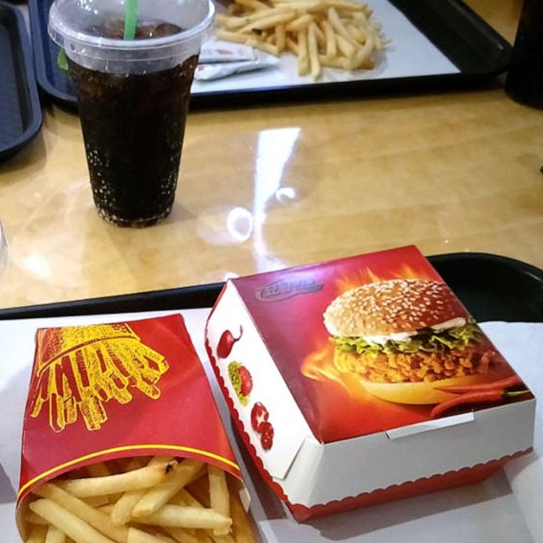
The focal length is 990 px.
Q1. Distance of the red burger box at (357, 379) from the lens?
A1. ~14 inches

Q2. Distance of the point at (501, 407) from the lens?
A2. ~14 inches

Q3. Distance of the point at (255, 261) from the lens?
A3. ~20 inches

